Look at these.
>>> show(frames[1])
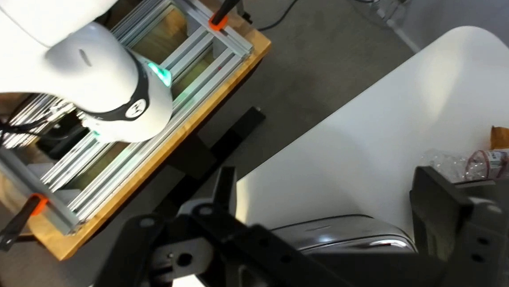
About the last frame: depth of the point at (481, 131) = 0.614 metres
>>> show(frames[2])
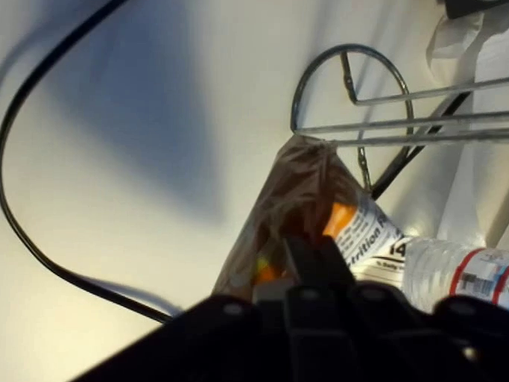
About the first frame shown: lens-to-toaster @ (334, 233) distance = 0.419 metres
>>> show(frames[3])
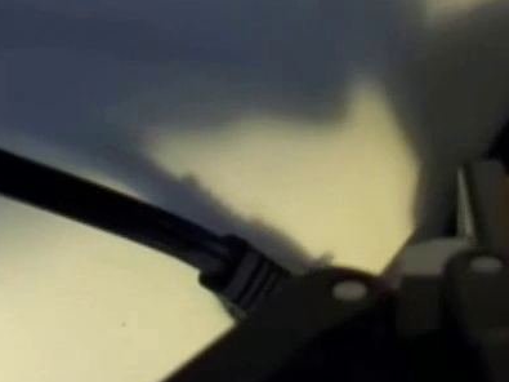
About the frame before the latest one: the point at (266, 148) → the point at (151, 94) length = 0.102 metres
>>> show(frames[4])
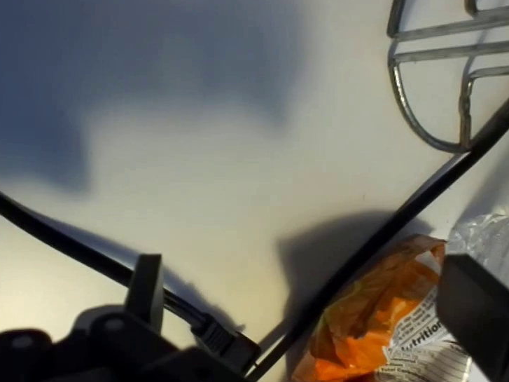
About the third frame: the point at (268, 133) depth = 0.200 metres
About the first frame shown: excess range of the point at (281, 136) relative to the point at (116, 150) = 0.713 metres
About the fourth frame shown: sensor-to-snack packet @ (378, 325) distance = 0.221 metres
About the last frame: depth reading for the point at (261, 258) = 0.254 metres
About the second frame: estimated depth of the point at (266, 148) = 0.434 metres
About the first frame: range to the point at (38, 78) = 0.376 metres
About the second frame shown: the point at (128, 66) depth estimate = 0.378 metres
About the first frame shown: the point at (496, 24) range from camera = 1.039 metres
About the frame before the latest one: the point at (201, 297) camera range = 0.199 metres
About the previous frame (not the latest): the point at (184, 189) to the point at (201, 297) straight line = 0.023 metres
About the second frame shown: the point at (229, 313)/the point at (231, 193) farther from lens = The point at (231, 193)
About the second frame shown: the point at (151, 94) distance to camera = 0.387 metres
